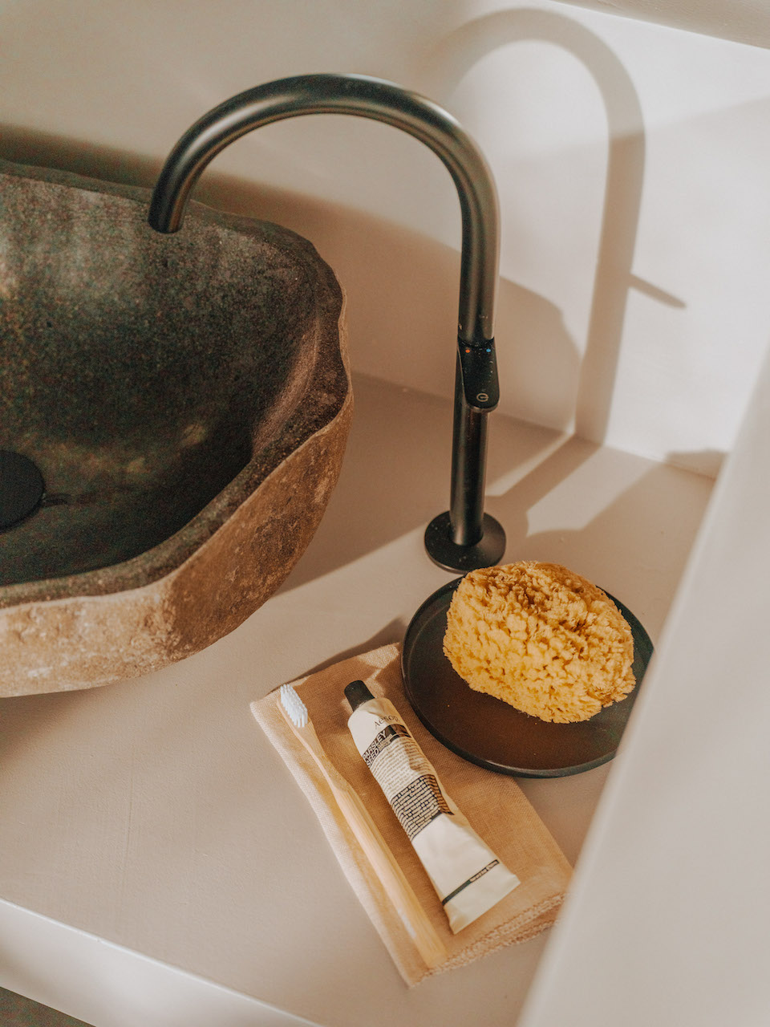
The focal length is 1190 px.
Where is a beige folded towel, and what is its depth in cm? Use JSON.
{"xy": [458, 781], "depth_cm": 64.2}
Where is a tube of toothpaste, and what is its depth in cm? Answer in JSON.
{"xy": [427, 813], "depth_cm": 60.3}
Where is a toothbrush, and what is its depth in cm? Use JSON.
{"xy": [366, 833], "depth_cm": 61.0}
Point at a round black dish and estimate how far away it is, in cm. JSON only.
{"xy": [500, 720], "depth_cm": 66.6}
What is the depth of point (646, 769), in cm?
30.9
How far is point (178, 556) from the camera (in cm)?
54.7
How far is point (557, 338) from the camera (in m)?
0.782
